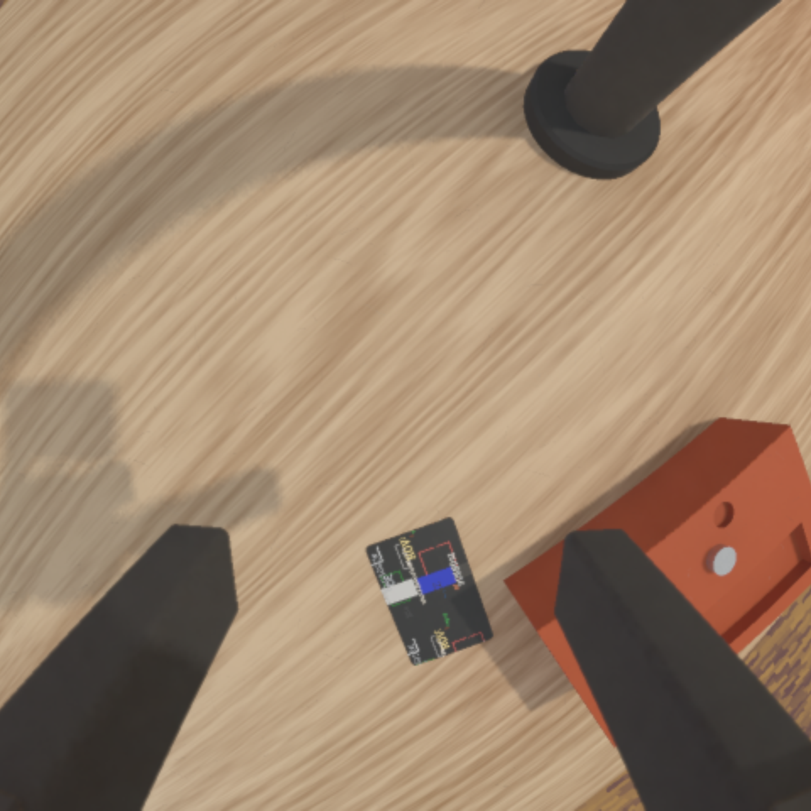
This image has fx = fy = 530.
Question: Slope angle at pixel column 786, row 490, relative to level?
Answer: 0 deg

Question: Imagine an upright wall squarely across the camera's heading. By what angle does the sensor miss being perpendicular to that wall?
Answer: 4 deg

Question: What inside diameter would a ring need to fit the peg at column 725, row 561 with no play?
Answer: 16 mm

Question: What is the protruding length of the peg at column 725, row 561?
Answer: 7 mm

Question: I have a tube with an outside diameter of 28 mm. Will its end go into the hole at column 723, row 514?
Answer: No

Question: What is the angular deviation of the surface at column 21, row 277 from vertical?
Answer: 90 deg

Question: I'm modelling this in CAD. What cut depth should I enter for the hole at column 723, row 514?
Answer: 6 mm

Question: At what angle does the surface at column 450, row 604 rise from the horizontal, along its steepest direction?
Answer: 0 deg

